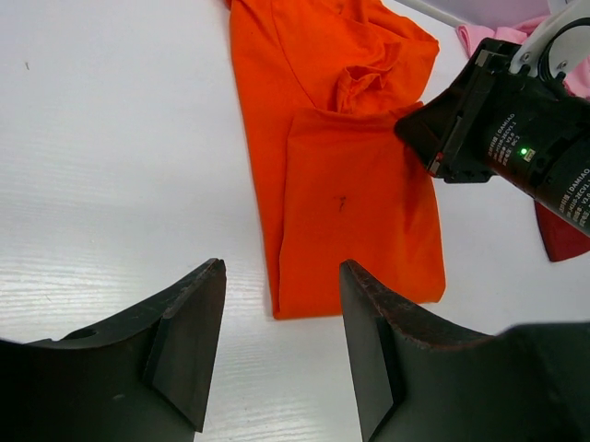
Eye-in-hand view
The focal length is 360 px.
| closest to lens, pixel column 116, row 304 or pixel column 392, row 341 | pixel column 392, row 341 |
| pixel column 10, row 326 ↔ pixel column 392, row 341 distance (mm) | 267 |
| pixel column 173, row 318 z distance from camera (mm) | 88 |
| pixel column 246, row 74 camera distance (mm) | 359 |
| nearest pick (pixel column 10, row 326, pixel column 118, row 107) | pixel column 10, row 326 |
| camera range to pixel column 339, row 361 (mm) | 331 |
